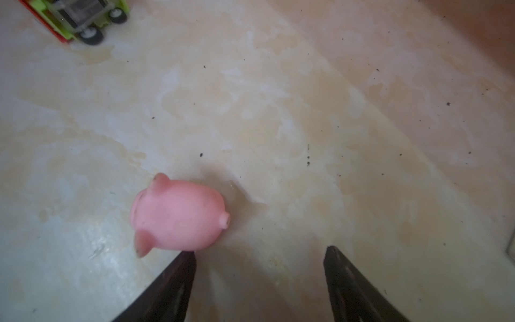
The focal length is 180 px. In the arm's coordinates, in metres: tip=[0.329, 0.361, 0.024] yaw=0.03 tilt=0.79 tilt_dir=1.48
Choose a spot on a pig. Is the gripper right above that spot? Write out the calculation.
Pig: at (178, 215)
Where the gripper would land: (257, 254)
Offset right in the picture: about -0.037 m
Offset up in the picture: about 0.019 m
Picture right, in the arm's axes = (cos(yaw), sin(yaw)) = (cos(0.03), sin(0.03)) = (1.000, 0.030)
Picture up, in the arm's axes = (-sin(yaw), cos(yaw)) = (-0.030, 1.000)
Move = offset right * picture right + offset up * picture up = -0.037 * (1.000, 0.030) + 0.019 * (-0.030, 1.000) = (-0.038, 0.018) m
Target = tip + move = (0.329, 0.361) + (-0.038, 0.018) = (0.291, 0.379) m
Length of the move = sqrt((-0.038)^2 + 0.018^2) = 0.042 m
Lined up (within 0.02 m)? 0.042 >= 0.02, so no
